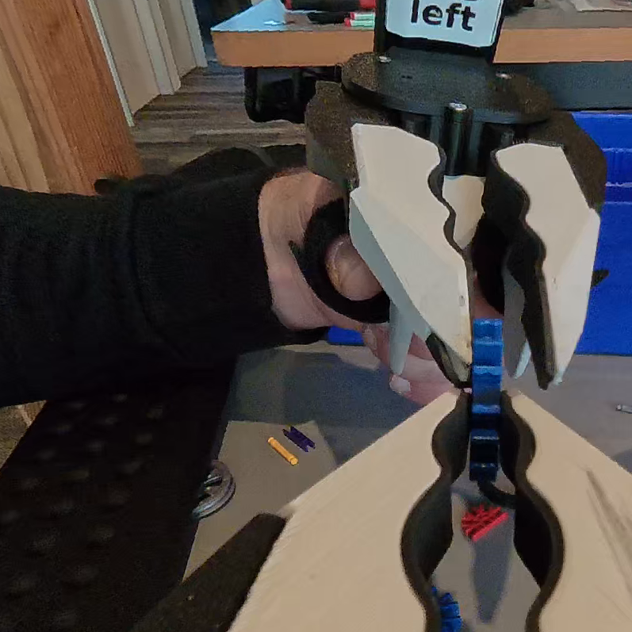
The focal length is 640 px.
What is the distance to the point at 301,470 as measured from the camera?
339 mm

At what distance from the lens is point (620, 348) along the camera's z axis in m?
0.387

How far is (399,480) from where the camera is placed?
10.1 cm

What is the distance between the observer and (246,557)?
0.289 feet

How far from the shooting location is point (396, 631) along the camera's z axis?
7.1cm

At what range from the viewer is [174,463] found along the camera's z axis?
1.079ft

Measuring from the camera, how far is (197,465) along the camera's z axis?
0.333m

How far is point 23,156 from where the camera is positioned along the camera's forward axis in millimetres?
752
